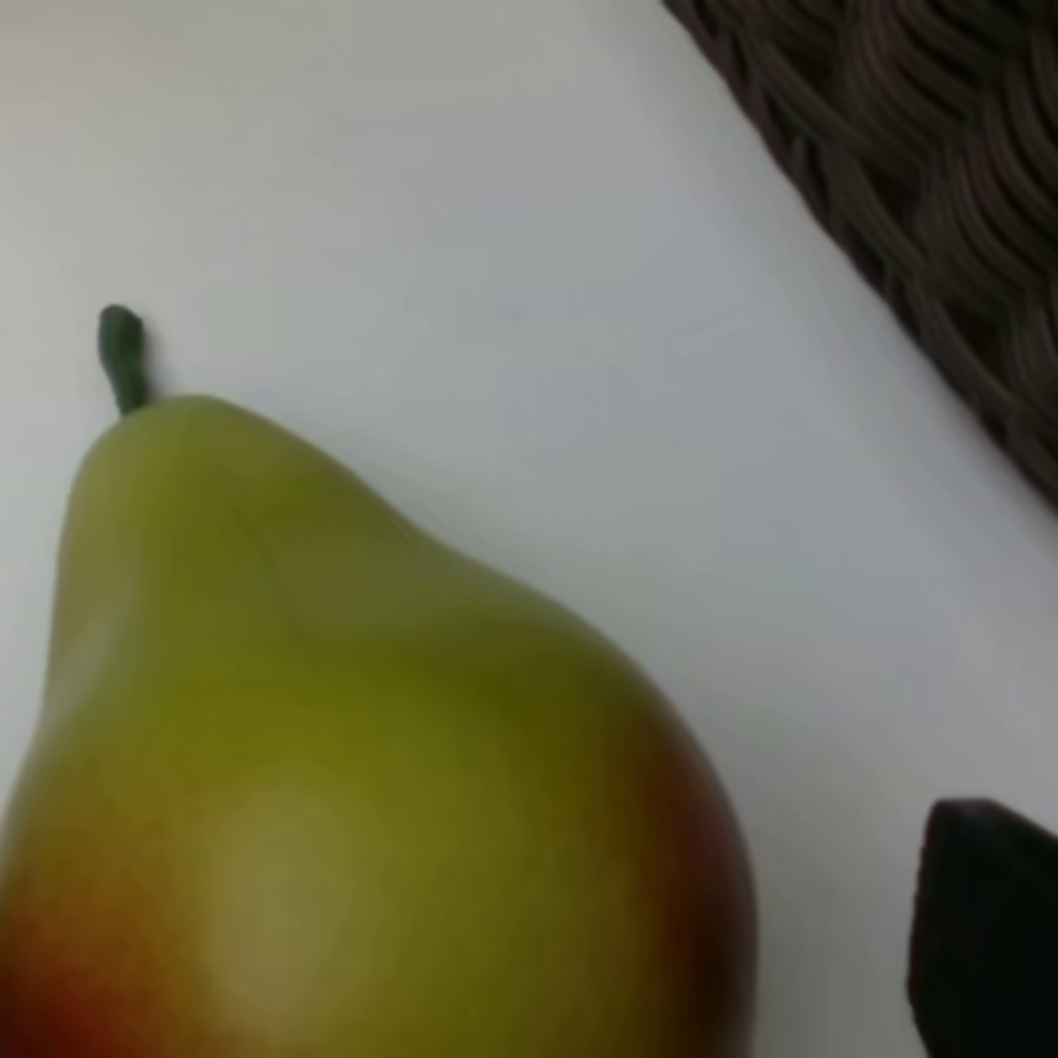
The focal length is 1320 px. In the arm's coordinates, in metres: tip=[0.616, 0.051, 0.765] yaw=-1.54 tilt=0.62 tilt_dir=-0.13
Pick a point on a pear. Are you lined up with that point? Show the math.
Pear: at (349, 803)
Going straight down, the gripper lands at: (402, 881)
Gap right in the picture ≈ -0.008 m
Gap up in the picture ≈ 0.006 m
Picture right, in the arm's axes = (cos(yaw), sin(yaw)) = (cos(-1.54), sin(-1.54)) = (0.031, -1.000)
Picture up, in the arm's axes = (-sin(yaw), cos(yaw)) = (1.000, 0.031)
Move = gap right × picture right + gap up × picture up = -0.008 × (0.031, -1.000) + 0.006 × (1.000, 0.031) = (0.006, 0.008) m
New position = tip + move = (0.616, 0.051) + (0.006, 0.008) = (0.622, 0.059) m
Distance to move = √(0.006² + 0.008²) = 0.010 m
Lined up (within 0.02 m)? 0.010 < 0.02, so yes
